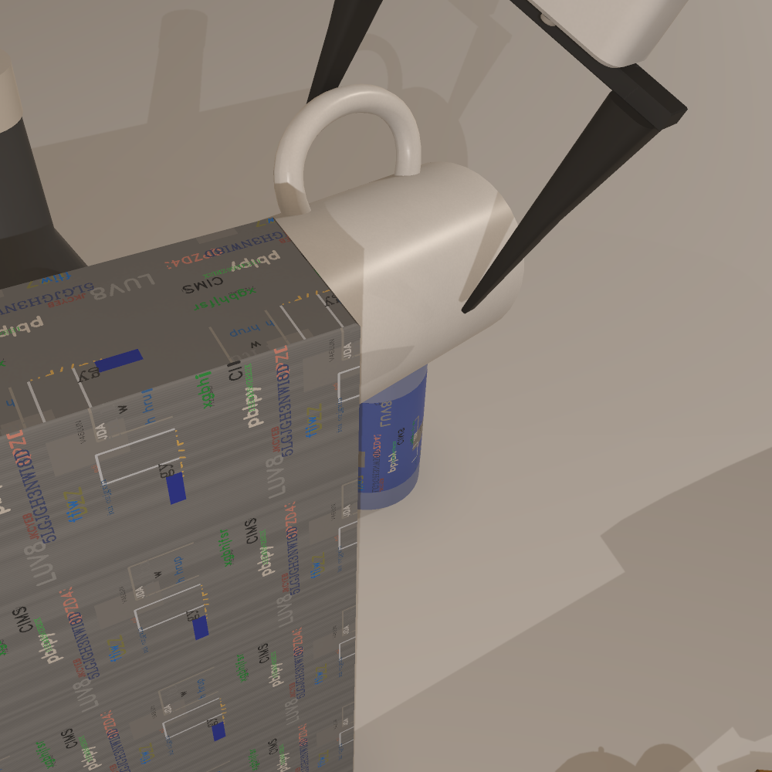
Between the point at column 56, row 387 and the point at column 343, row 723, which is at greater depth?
The point at column 343, row 723.

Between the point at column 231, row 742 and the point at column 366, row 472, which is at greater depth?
The point at column 366, row 472.

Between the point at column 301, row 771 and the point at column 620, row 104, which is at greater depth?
The point at column 301, row 771.

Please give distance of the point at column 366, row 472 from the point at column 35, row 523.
0.329 meters.

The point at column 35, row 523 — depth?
0.223 meters.

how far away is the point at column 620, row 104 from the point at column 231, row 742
0.235 meters.

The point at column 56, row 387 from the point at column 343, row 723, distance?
0.199 meters.

